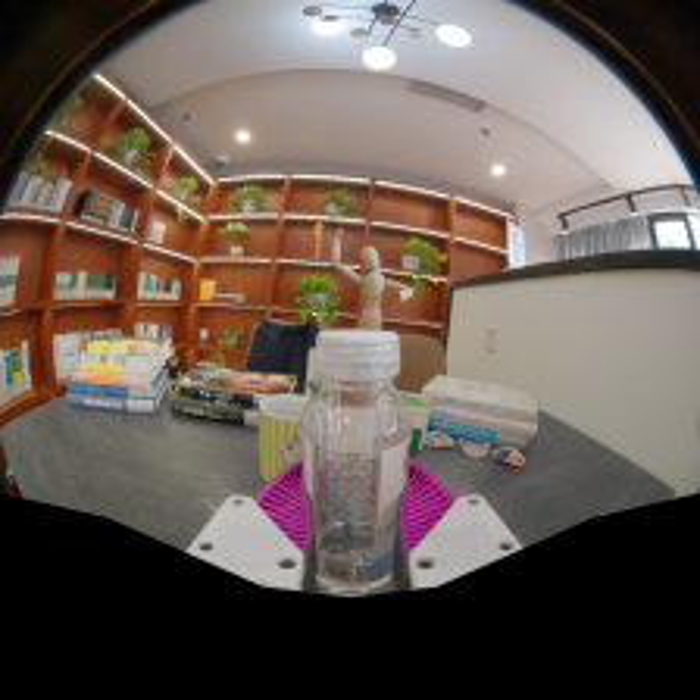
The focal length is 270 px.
- Point to the grey table.
- (x=142, y=454)
- depth of the point at (x=298, y=226)
Roughly is fine. Reply in plain English.
- 2.4 meters, roughly.
